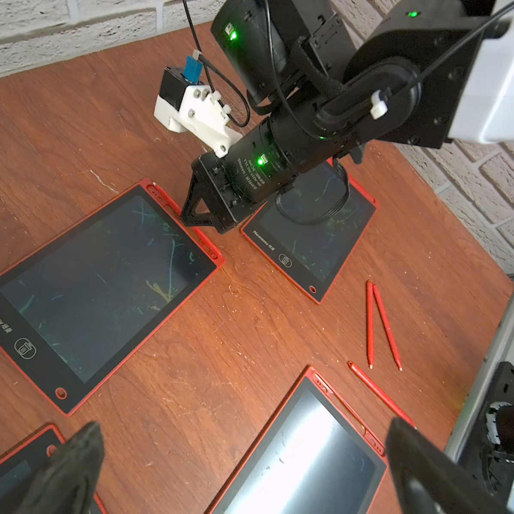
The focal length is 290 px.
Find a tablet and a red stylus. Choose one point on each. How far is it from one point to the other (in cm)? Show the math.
Tablet: pixel (70, 311), depth ≈ 29.3 cm
Red stylus: pixel (369, 286), depth ≈ 41.5 cm
Offset in the image plane ≈ 35.6 cm
Depth offset = 41.5 − 29.3 = 12.2 cm
Straight-line distance = √(offset in the image plane² + depth offset²) = √(35.6² + 12.2²) = 37.6 cm
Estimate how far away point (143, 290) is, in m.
0.32
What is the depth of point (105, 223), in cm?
33.1
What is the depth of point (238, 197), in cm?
27.5
